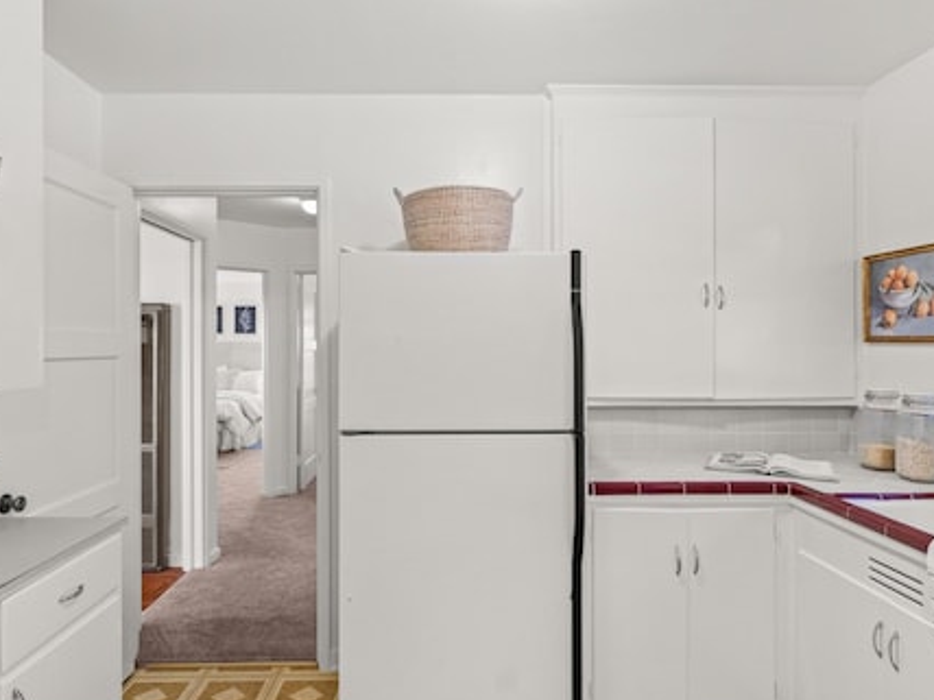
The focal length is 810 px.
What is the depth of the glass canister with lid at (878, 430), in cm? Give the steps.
Opposite edges: (879, 389), (873, 470)
Physical size: about 30.7 cm
Apparent size = sqrt((879 - 873)^2 + (470 - 389)^2) = 81 px
Depth = focal length * physical size / apparent size = 810 * 30.7 / 81 = 307.0 cm
